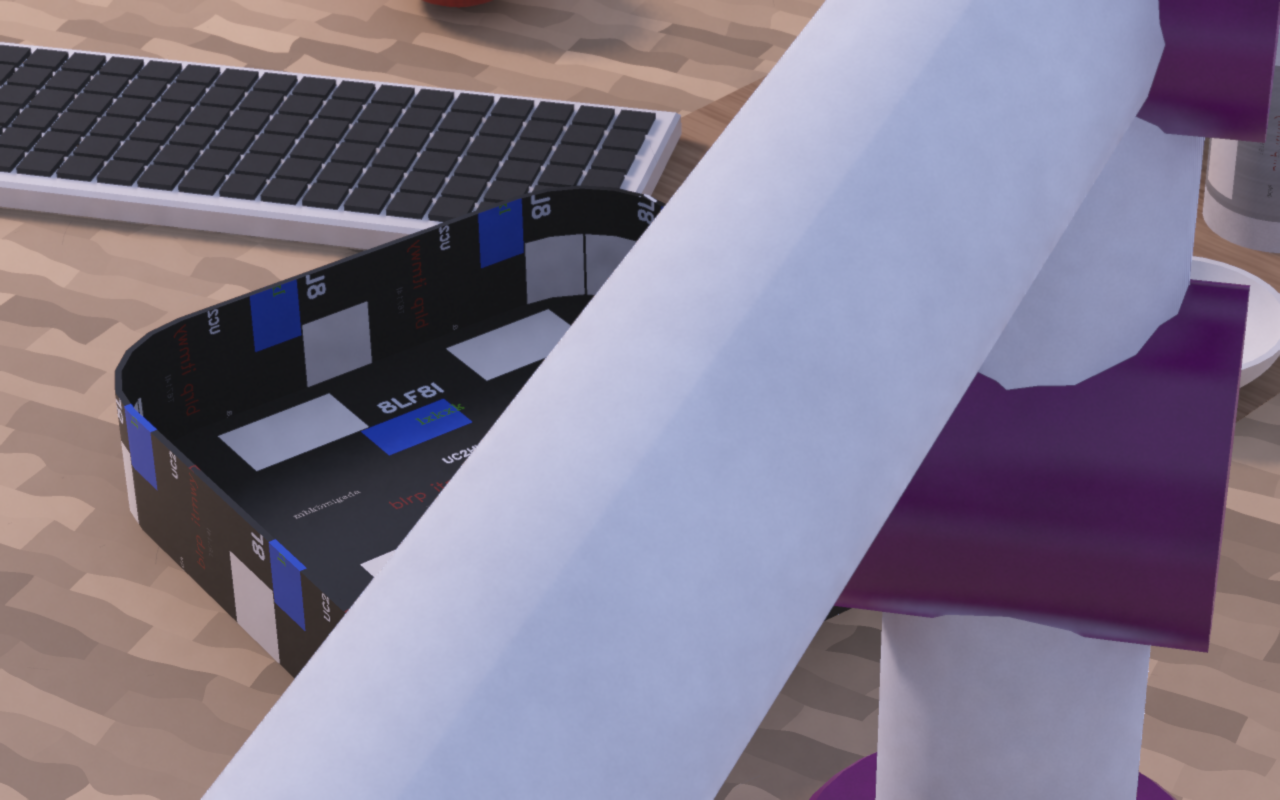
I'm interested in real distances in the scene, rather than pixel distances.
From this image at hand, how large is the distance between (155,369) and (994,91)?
555 millimetres

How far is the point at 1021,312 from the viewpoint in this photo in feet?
2.625

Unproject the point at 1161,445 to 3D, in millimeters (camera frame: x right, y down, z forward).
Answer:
(136, 12, 800)

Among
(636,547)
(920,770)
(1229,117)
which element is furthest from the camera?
(920,770)

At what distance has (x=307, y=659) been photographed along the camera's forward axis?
1059 mm

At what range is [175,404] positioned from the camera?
1.189 meters

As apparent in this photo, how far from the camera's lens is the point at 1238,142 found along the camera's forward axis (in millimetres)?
1292

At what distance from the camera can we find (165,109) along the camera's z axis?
1.398 m

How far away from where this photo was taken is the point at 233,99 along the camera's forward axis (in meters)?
1.405

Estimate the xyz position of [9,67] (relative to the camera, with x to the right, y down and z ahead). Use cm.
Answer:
(-29.4, -15.5, 143.5)

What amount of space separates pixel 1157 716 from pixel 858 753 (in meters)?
0.105

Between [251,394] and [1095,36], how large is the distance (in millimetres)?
560

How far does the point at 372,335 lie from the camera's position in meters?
1.235

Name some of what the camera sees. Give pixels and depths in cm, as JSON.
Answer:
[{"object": "keyboard", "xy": [294, 147], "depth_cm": 136.6}]

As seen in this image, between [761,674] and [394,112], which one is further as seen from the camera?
[394,112]

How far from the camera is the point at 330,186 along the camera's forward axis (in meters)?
1.335

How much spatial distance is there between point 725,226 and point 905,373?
0.049 metres

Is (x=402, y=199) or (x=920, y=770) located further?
(x=402, y=199)
